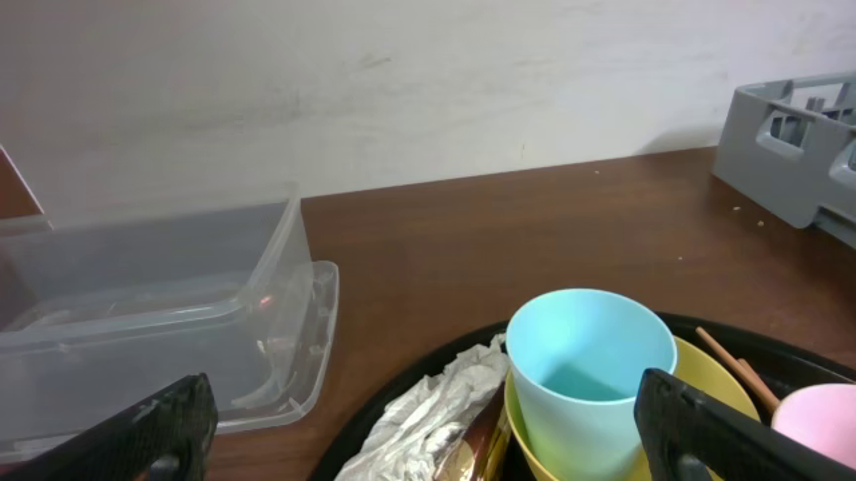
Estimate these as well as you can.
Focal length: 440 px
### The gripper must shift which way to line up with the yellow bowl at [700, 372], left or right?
Right, that's it.

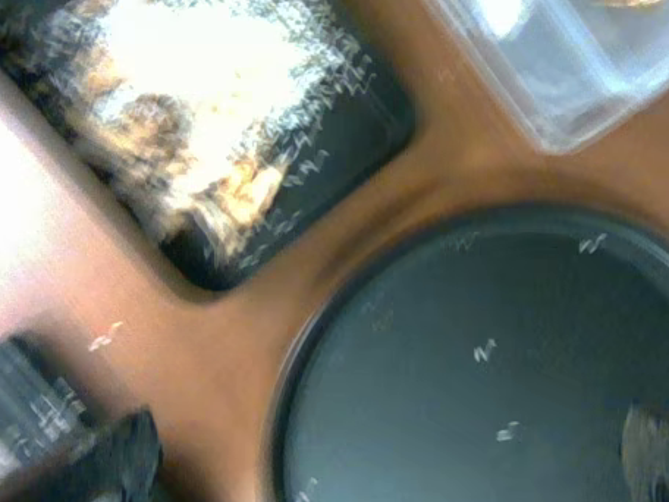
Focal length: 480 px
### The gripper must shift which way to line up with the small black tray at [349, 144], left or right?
Left, that's it.

